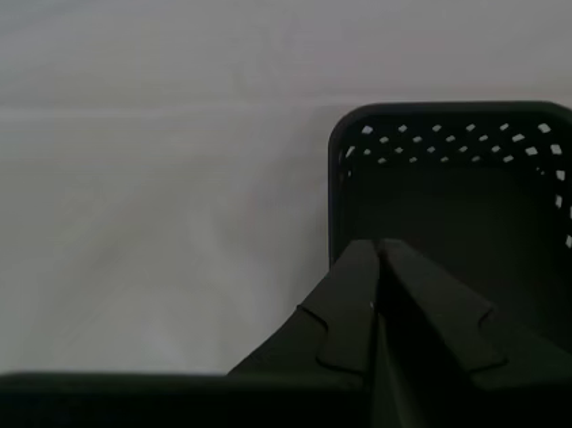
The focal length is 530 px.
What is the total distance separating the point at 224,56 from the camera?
0.351 m

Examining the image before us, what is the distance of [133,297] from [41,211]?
7.8 cm

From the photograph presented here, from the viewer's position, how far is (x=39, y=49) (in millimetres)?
359

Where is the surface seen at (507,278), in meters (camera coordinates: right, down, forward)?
(0.116, 0.034, 0.273)

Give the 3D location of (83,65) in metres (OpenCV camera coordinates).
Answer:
(-0.133, -0.098, 0.353)

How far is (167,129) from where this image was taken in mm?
329

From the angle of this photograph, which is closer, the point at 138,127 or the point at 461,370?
the point at 461,370

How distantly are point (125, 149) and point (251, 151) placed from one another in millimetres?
76

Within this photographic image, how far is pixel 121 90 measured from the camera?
0.343m

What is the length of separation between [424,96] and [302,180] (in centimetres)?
9.7

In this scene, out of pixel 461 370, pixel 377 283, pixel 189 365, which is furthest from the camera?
pixel 189 365

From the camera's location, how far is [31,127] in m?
0.336

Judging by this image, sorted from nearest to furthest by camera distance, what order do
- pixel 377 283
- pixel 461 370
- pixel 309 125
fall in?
pixel 461 370 → pixel 377 283 → pixel 309 125

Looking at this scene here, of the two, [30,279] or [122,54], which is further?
[122,54]

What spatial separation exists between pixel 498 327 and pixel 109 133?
11.90 inches

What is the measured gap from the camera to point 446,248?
283mm

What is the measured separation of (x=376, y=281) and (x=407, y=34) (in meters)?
0.307

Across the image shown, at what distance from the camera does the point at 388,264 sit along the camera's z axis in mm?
91

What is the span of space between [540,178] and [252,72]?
0.617ft

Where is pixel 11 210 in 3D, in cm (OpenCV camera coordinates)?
(-15.4, -0.2, 31.2)

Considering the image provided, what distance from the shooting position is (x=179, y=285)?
28.6 centimetres

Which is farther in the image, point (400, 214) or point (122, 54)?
point (122, 54)

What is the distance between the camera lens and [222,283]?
0.934ft
